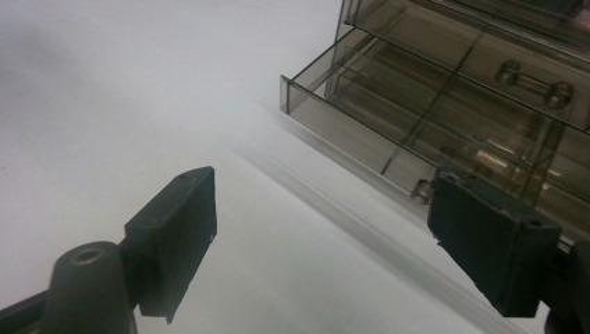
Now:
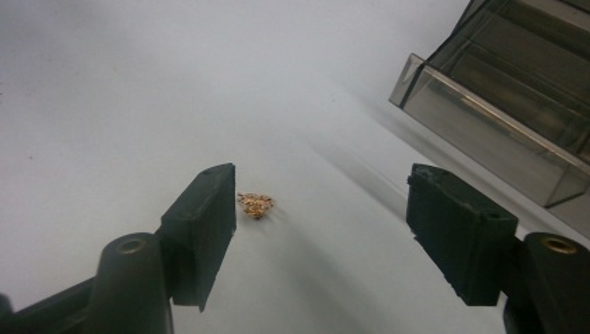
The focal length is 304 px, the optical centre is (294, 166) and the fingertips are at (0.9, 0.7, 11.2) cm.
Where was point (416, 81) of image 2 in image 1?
[289, 95]
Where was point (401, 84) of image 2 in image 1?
[282, 97]
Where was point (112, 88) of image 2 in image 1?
[74, 113]
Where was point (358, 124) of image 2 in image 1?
[264, 128]
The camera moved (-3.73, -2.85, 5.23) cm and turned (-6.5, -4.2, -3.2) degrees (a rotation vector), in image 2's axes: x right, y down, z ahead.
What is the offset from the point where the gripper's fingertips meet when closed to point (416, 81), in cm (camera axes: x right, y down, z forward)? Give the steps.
Match in image 1: (289, 95)
Lens distortion: small
With the camera's turn undone = (289, 95) rotated by (6.5, 4.2, 3.2) degrees = (317, 58)
Parallax in x = 317 - 416 = -99 px
Pixels from centre = 317 - 294 = 23 px
Depth = (focal length * move right - pixels from centre * move ahead) / parallax = (304 * (-3.73) - 23 * 5.23) / (-99) = (-1133.92 - 120.29) / (-99) = -1254.21 / (-99) = 12.7 cm
Right of the camera = (x - centre x) * depth / focal length = (416 - 294) * 12.7 / 304 = 5.1 cm
Down from the camera = (y - centre y) * depth / focal length = (81 - 166) * 12.7 / 304 = -3.6 cm
From the fingertips = (right, down, depth) - fingertips = (5.1, -3.6, 12.7) - (0.9, 0.7, 11.2) = (4.2, -4.3, 1.5) cm
Between the fingers? no
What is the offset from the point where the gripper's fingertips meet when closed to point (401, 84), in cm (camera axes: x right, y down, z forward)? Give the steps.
Match in image 1: (282, 97)
Lens distortion: small
With the camera's turn undone = (282, 97) rotated by (6.5, 4.2, 3.2) degrees = (309, 60)
Parallax in x = 309 - 401 = -92 px
Pixels from centre = 309 - 294 = 15 px
Depth = (focal length * move right - pixels from centre * move ahead) / parallax = (304 * (-3.73) - 15 * 5.23) / (-92) = (-1133.92 - 78.45) / (-92) = -1212.37 / (-92) = 13.2 cm
Right of the camera = (x - centre x) * depth / focal length = (401 - 294) * 13.2 / 304 = 4.6 cm
Down from the camera = (y - centre y) * depth / focal length = (84 - 166) * 13.2 / 304 = -3.6 cm
From the fingertips = (right, down, depth) - fingertips = (4.6, -3.6, 13.2) - (0.9, 0.7, 11.2) = (3.7, -4.3, 2.0) cm
Between the fingers? no
